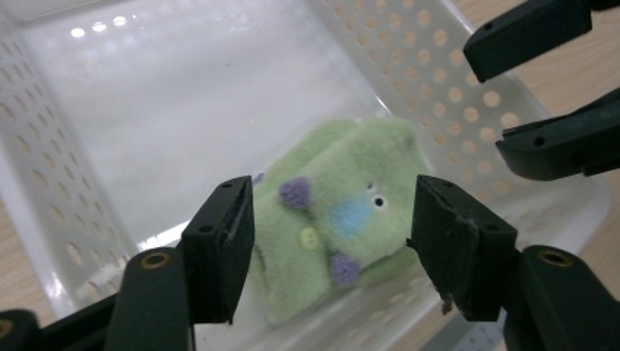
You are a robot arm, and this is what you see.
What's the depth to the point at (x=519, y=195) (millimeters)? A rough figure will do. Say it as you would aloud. one hundred eighty-one millimetres
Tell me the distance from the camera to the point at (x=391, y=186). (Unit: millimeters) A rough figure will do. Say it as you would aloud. one hundred sixty-nine millimetres
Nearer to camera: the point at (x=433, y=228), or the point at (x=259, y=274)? the point at (x=433, y=228)
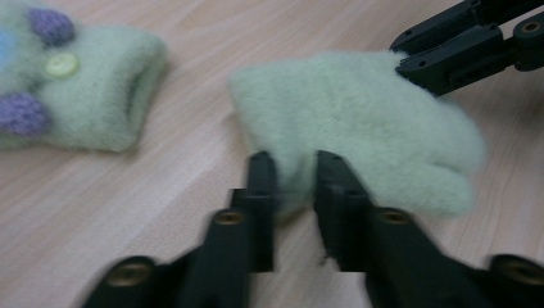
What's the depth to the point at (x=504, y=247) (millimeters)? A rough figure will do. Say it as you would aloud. one hundred twenty-five millimetres
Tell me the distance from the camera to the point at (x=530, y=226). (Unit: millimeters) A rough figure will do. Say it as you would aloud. one hundred thirty-one millimetres
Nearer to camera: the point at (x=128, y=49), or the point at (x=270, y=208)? the point at (x=270, y=208)
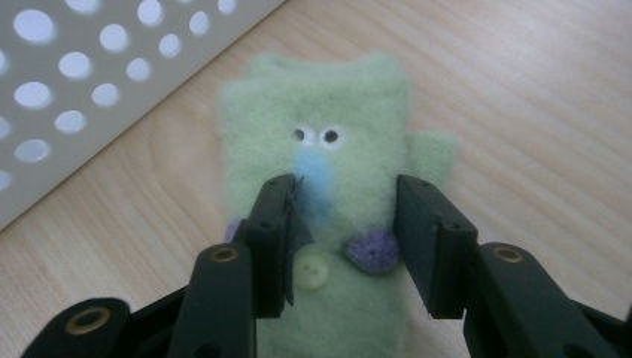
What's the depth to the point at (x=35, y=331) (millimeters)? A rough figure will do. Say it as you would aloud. one hundred eleven millimetres
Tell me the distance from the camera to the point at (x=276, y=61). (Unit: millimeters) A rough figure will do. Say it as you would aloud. one hundred twenty-one millimetres
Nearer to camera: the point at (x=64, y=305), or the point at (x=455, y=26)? the point at (x=64, y=305)
